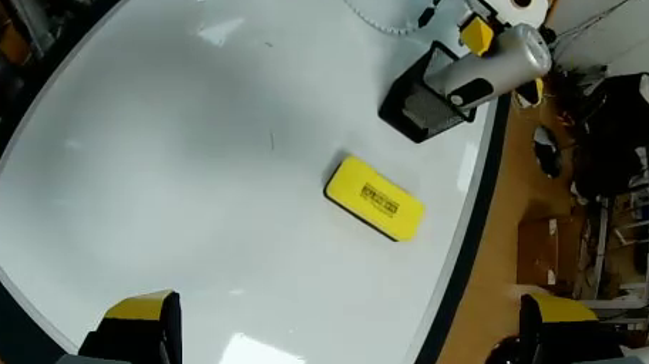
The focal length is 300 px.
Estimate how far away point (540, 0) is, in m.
0.248
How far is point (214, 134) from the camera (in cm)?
29.7
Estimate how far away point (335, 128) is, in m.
0.350
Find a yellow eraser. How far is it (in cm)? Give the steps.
Location: (357, 186)
Edge pixels: (334, 172), (417, 227)
Apparent size = √((417 - 334)² + (227 - 172)²) = 100 px
Real size ≈ 11.1 cm
Depth = focal length × real size / apparent size = 300 × 11.1 / 100 = 33.3 cm
